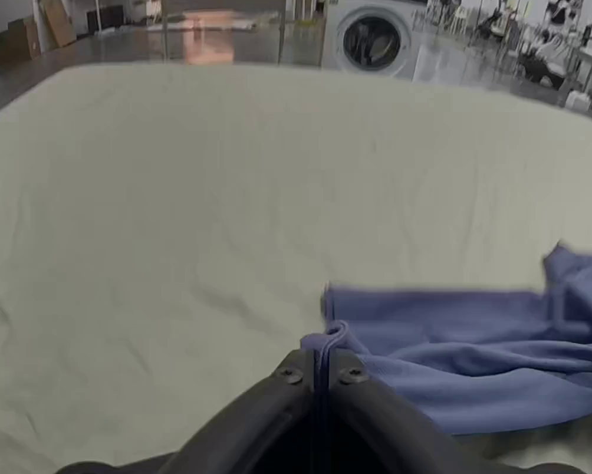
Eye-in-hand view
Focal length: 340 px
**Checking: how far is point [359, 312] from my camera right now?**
The picture puts point [359, 312] at a depth of 310 mm.

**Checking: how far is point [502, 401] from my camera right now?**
The picture puts point [502, 401] at a depth of 165 mm.

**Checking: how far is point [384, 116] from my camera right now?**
The picture puts point [384, 116] at a depth of 643 mm.

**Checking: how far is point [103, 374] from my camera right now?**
The picture puts point [103, 374] at a depth of 247 mm.

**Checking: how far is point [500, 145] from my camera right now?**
The picture puts point [500, 145] at a depth of 588 mm.

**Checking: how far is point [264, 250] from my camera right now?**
The picture puts point [264, 250] at a depth of 362 mm.

